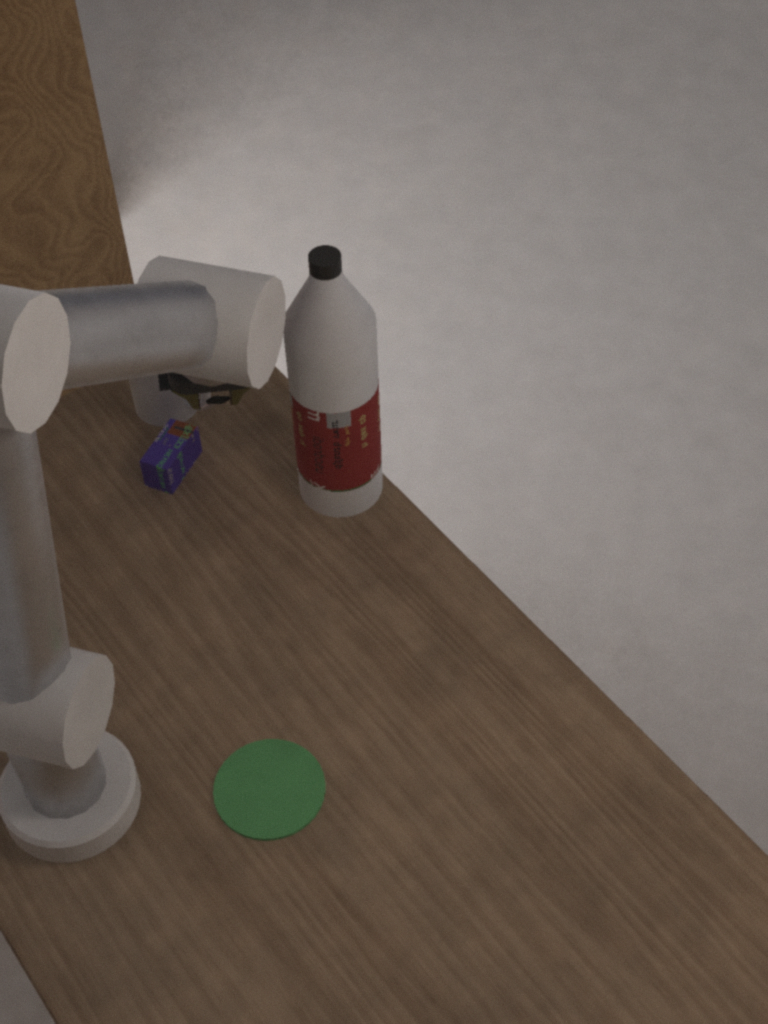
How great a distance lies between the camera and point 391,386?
2488mm

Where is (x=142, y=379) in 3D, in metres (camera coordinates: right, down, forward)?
(-0.258, -0.141, 1.507)

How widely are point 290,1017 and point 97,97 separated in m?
2.414

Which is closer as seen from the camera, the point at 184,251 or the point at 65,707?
the point at 65,707

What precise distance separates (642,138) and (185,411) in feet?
5.622

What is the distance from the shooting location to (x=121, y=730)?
4.296ft

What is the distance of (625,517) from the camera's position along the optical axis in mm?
2283

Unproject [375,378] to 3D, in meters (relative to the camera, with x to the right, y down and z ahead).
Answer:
(-0.008, -0.128, 1.356)

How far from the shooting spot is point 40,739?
3.562 feet

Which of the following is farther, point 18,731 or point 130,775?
point 130,775

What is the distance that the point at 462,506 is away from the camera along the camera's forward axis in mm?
2306

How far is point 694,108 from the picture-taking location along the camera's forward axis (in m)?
3.004

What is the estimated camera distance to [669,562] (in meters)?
2.221

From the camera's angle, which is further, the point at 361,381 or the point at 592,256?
the point at 592,256

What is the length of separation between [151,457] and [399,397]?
1.041 m

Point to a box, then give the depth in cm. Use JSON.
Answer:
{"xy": [171, 456], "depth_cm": 147.6}

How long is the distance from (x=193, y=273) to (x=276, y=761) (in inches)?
17.61

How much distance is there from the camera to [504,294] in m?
2.637
